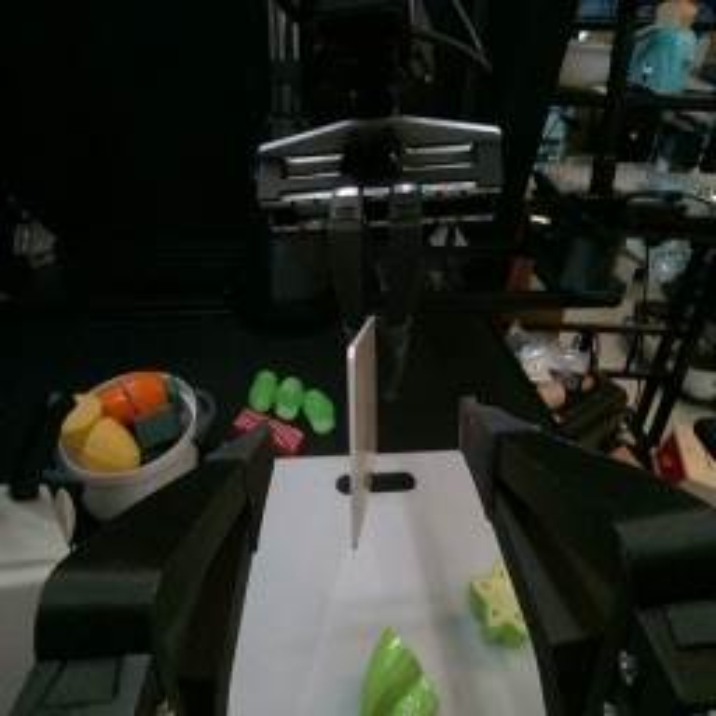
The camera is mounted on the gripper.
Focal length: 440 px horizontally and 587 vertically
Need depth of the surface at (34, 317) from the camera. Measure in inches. ~25 in.
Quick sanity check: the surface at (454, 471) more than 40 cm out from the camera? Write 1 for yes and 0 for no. 1
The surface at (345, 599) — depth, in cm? ~38 cm.
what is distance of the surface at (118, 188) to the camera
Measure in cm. ~75 cm.
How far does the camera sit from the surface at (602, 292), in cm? ~79 cm.
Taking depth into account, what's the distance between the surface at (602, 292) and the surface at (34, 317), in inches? ~37 in.
